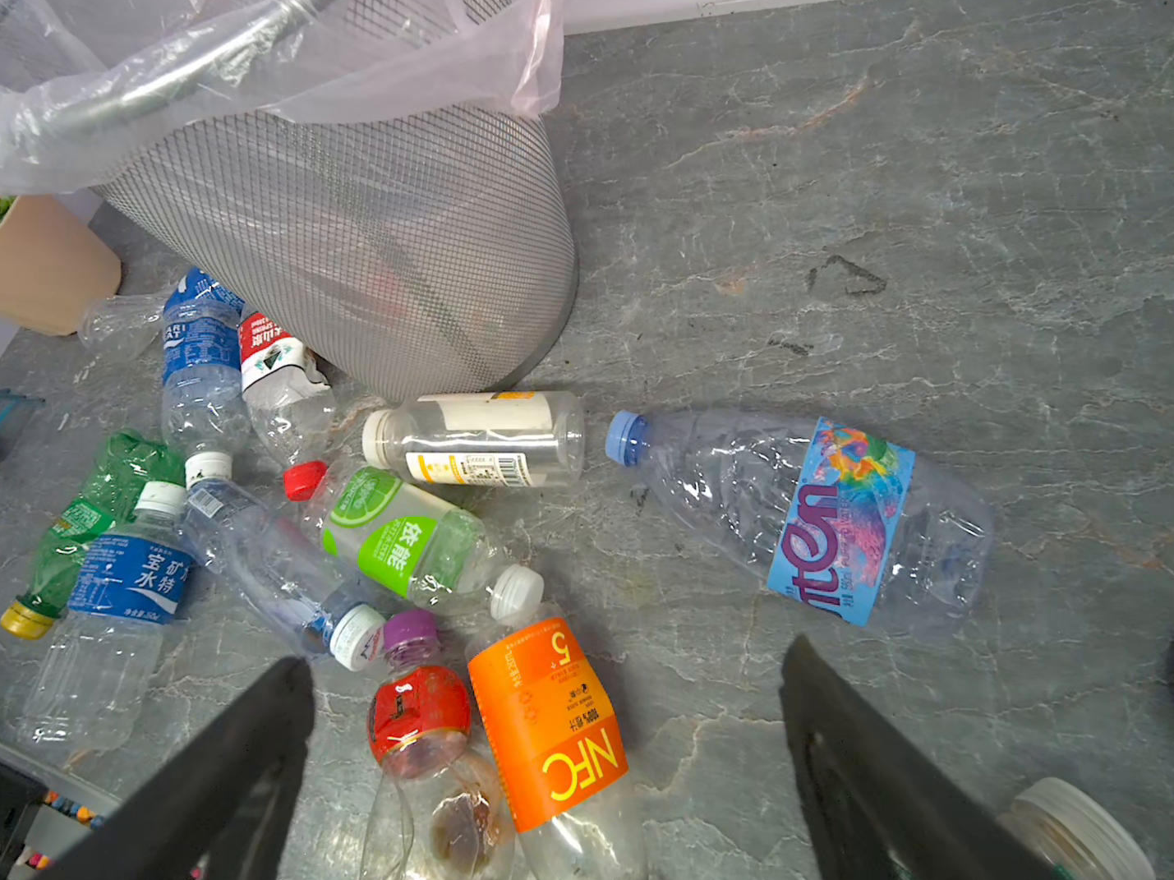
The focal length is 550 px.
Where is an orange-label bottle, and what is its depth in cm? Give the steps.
Position in the image: (551, 724)
Endpoints: (489, 740), (609, 702)
Size in pixels = √((609 − 489)² + (740 − 702)²) = 126 px
Actual size ≈ 6.3 cm
Depth = focal length × actual size ÷ size in pixels = 550 × 6.3 ÷ 126 = 27.5 cm
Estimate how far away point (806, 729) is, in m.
0.086
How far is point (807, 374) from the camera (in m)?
0.367
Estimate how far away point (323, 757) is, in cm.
34.7
